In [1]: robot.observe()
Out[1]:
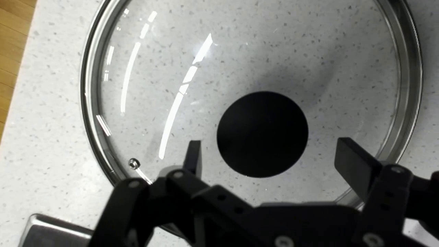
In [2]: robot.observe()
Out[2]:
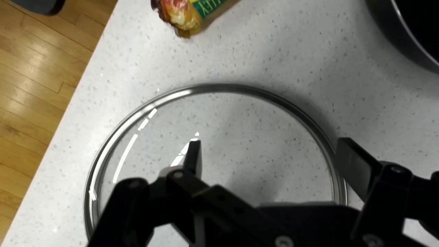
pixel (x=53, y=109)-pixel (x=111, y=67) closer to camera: pixel (x=111, y=67)
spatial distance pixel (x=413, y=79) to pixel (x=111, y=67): 31 cm
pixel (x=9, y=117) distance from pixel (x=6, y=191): 36 cm
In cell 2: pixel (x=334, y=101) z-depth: 26 cm
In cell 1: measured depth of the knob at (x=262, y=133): 15 cm
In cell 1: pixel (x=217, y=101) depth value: 22 cm
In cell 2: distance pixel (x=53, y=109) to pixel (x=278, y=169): 115 cm
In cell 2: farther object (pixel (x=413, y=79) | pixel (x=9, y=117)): pixel (x=9, y=117)
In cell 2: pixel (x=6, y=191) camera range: 115 cm
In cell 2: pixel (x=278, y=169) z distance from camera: 27 cm
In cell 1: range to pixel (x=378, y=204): 8 cm
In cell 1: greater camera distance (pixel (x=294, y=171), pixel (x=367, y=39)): pixel (x=294, y=171)
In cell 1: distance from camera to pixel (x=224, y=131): 15 cm
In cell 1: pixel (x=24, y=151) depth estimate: 23 cm
